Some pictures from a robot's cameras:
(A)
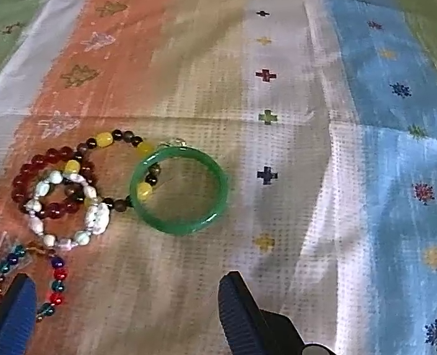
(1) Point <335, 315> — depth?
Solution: 234 mm.
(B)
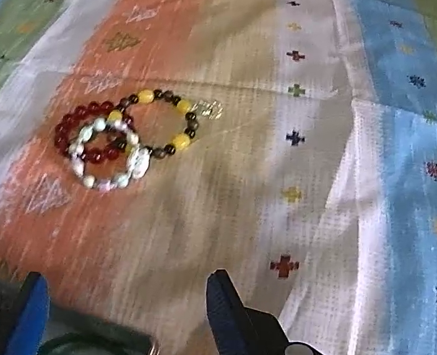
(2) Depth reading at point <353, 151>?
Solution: 315 mm.
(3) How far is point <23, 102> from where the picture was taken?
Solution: 341 mm.
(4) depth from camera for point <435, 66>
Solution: 397 mm.
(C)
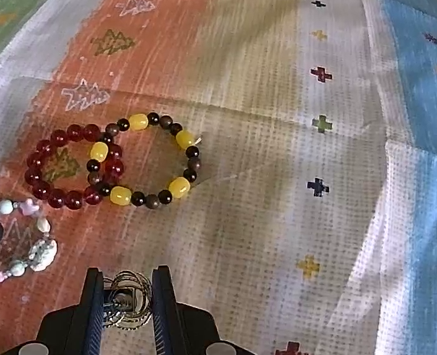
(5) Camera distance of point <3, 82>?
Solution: 296 mm.
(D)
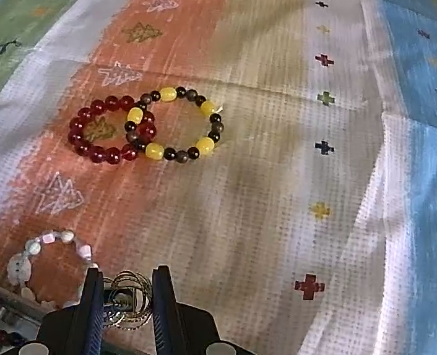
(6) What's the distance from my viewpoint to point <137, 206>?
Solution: 267 mm.
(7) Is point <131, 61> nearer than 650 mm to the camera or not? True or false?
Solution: True.
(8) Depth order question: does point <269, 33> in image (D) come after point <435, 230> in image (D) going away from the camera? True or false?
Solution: True.
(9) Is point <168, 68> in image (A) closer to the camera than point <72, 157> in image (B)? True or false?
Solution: False.
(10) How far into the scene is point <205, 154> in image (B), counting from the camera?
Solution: 312 mm.
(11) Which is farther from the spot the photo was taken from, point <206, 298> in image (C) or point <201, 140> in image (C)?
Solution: Point <201, 140> in image (C).
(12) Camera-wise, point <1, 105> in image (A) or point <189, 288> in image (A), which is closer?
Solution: Point <189, 288> in image (A).
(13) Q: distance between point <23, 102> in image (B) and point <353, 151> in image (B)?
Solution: 316 mm.
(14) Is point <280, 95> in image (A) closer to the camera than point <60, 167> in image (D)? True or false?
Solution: False.
